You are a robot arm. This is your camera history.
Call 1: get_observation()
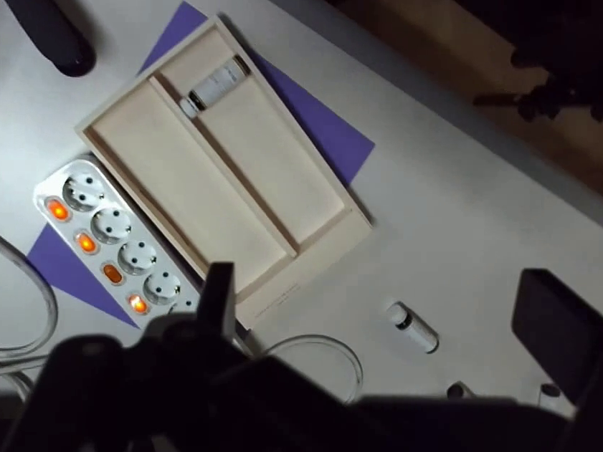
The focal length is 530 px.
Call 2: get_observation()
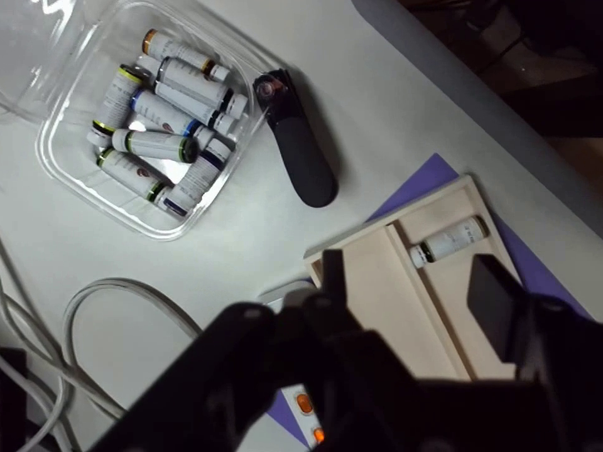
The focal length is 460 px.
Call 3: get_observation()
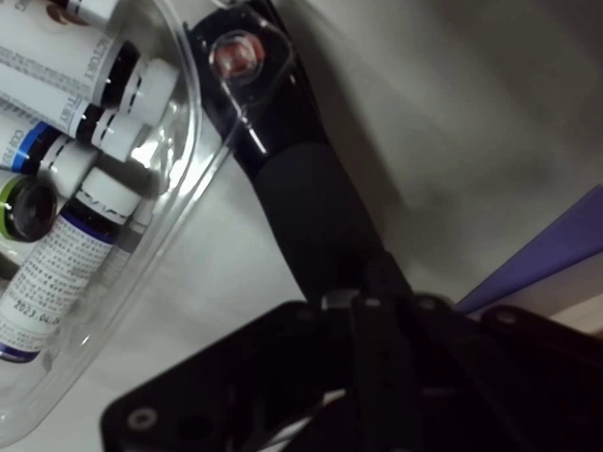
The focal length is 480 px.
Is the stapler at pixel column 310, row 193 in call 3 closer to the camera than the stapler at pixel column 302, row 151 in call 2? yes
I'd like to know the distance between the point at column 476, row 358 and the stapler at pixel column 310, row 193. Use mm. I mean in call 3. roughly 74 mm
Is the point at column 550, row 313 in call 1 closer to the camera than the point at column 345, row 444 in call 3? no
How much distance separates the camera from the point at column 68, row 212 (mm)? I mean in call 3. roughly 183 mm
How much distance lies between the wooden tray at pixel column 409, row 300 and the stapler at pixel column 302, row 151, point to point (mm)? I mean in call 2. roughly 200 mm
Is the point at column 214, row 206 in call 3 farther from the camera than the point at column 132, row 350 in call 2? no
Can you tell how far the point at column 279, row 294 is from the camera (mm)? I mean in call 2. roughly 476 mm
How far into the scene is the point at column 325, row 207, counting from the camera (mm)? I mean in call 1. roughly 618 mm
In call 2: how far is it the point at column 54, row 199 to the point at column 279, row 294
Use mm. roughly 248 mm
